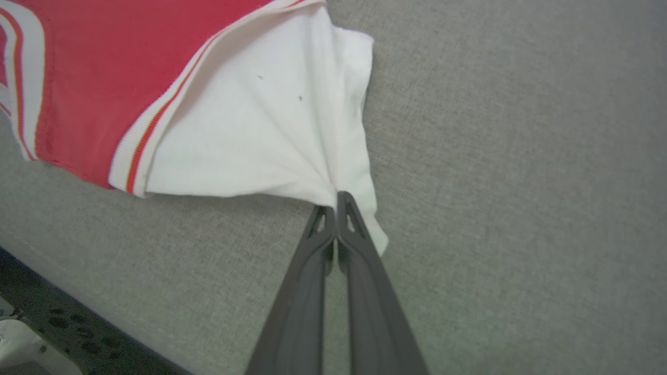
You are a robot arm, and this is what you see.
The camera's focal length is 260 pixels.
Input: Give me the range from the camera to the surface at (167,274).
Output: Approximately 13.3 cm.
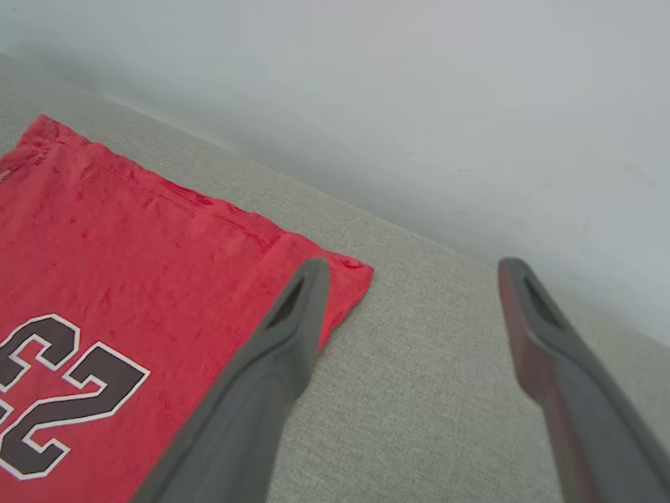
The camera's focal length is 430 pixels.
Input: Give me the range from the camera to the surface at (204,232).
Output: Approximately 38.0 cm.
